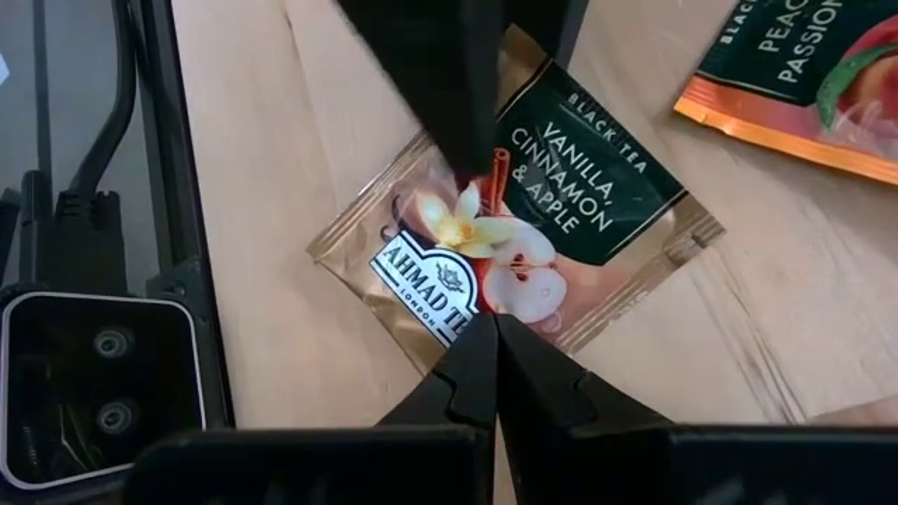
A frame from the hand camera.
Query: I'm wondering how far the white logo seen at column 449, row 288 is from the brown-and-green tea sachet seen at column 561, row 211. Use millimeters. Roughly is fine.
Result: Roughly 27 mm
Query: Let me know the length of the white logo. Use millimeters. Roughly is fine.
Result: Roughly 24 mm
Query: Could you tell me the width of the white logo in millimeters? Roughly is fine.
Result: Roughly 15 mm
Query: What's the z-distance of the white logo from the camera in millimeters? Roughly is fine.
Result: Roughly 93 mm
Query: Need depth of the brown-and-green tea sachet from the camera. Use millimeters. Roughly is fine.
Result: Roughly 89 mm
